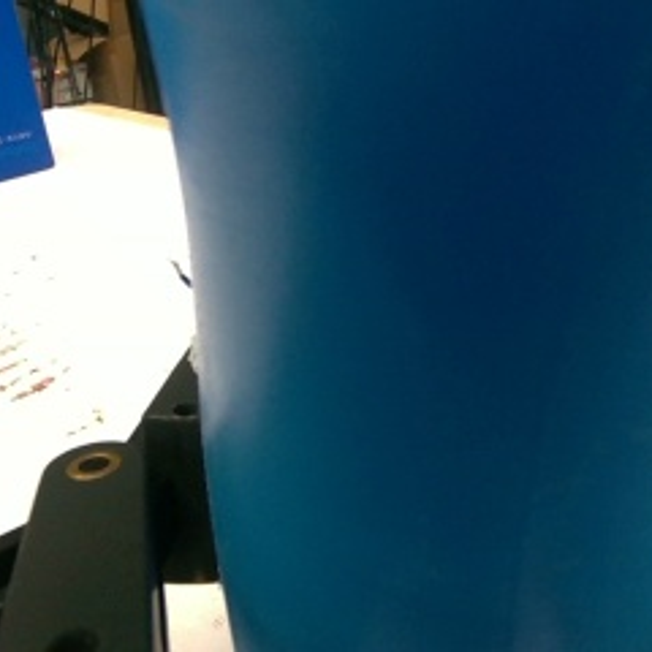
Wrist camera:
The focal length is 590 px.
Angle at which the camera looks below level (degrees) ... 32
